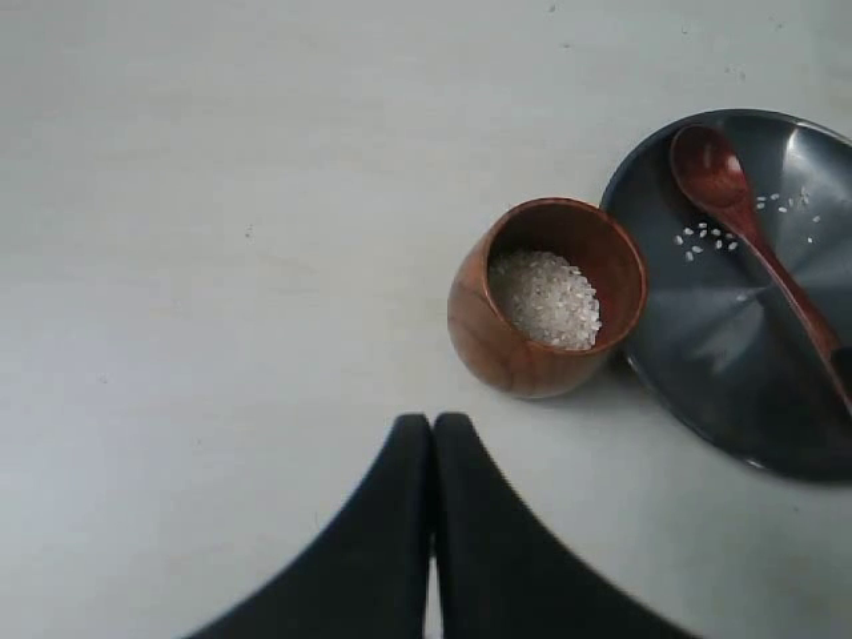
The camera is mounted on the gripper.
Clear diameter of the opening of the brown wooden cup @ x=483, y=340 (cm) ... 6.5cm
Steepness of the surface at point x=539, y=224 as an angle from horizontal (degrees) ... 90°
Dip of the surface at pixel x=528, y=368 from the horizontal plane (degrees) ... 85°
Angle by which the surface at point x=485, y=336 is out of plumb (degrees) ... 6°
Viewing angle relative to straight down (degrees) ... 21°
